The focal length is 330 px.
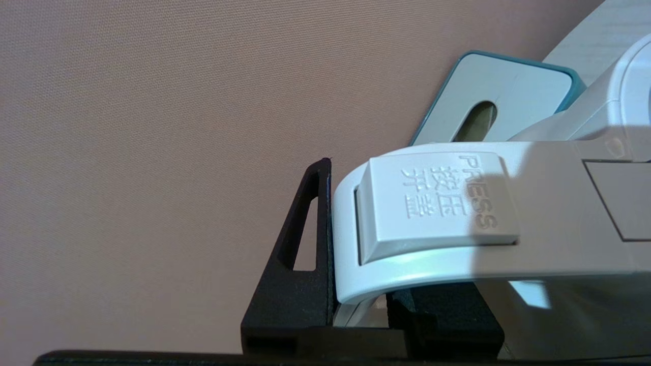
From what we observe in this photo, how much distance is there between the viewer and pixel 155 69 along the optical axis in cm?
24.5

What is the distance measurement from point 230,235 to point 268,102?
0.455 ft

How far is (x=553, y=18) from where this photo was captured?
1.215 feet

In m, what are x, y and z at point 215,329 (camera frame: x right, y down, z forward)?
(-0.127, 0.162, 0.385)

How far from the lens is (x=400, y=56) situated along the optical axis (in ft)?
1.045

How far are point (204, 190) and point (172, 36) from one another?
129 millimetres

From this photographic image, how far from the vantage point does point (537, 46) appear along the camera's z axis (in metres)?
0.381

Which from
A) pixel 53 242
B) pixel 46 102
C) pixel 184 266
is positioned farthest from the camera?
pixel 184 266

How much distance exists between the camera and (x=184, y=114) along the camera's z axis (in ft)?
0.876

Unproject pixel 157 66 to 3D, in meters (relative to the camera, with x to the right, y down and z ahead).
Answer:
(-0.124, -0.090, 0.245)

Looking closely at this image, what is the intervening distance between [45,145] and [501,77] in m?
0.391

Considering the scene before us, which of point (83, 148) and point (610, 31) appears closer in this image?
point (83, 148)

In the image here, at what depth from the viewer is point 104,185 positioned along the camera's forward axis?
26.8cm

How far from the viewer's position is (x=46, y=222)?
10.37 inches

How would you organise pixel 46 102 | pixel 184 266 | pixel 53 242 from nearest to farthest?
pixel 46 102, pixel 53 242, pixel 184 266

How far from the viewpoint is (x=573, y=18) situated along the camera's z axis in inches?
15.03

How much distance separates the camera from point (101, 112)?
9.61 inches

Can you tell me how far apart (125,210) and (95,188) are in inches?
1.15

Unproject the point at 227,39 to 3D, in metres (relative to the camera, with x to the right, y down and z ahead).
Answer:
(-0.075, -0.114, 0.255)

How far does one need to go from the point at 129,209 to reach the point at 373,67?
25.2 cm

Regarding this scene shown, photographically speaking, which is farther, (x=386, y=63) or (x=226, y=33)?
(x=386, y=63)

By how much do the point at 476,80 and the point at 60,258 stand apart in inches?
16.52

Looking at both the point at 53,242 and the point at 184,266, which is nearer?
the point at 53,242
